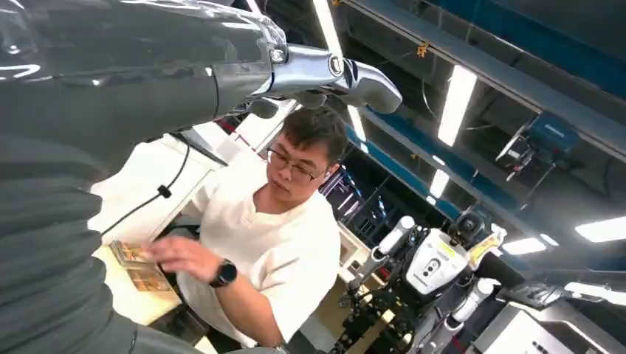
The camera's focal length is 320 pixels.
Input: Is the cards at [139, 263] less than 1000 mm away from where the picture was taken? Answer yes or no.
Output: Yes.
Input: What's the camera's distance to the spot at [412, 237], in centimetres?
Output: 198.0 cm, roughly.
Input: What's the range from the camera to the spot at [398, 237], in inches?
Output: Maybe 76.3 in.
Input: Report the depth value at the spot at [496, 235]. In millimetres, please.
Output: Somewhere near 1793 mm.
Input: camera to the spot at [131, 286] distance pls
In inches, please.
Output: 21.3 in from the camera.
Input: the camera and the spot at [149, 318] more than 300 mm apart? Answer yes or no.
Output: Yes.
